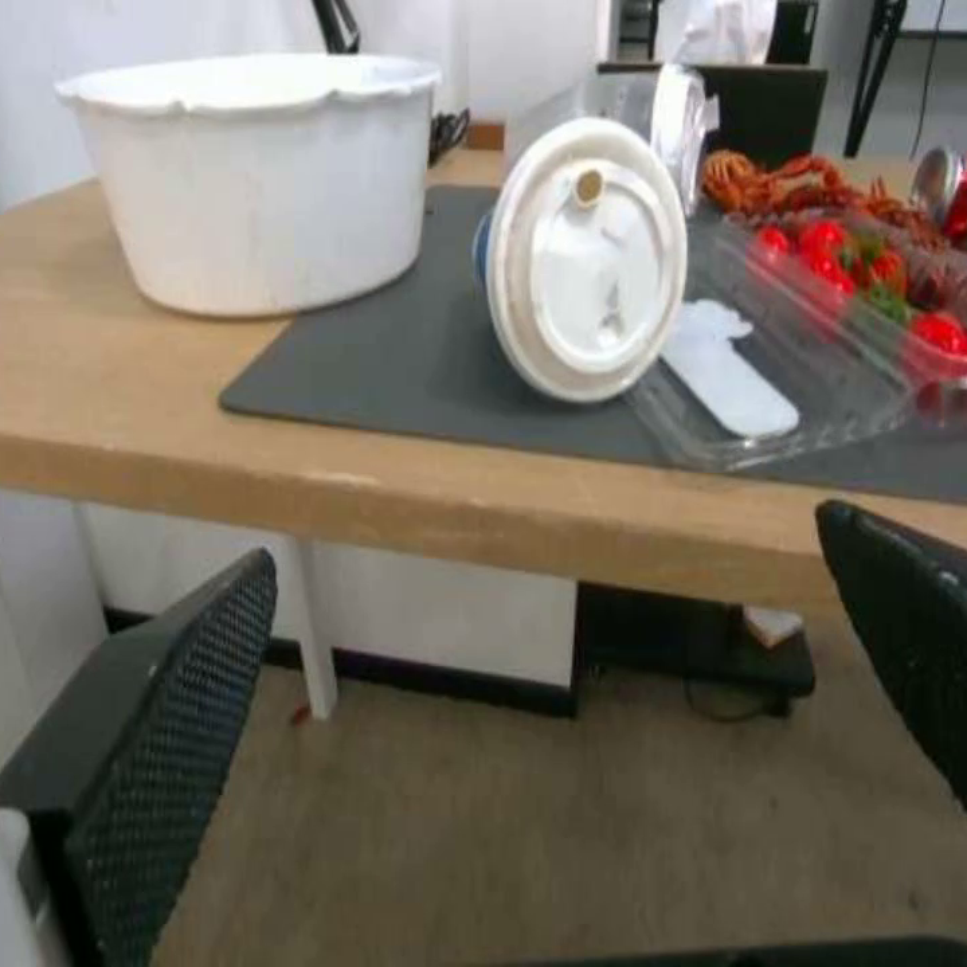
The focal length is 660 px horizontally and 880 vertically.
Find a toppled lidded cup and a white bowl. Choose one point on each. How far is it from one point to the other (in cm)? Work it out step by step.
Toppled lidded cup: pixel (582, 262), depth ≈ 26.8 cm
White bowl: pixel (253, 175), depth ≈ 33.6 cm
Offset across the image ≈ 16.7 cm
Depth offset = 33.6 - 26.8 = 6.8 cm
Distance = √(offset across the image² + depth offset²) = √(16.7² + 6.8²) = 18.0 cm
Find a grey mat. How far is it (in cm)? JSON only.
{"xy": [380, 363], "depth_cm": 33.5}
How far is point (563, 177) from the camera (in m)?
0.260
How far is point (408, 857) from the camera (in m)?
0.958
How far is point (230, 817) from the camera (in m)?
1.012
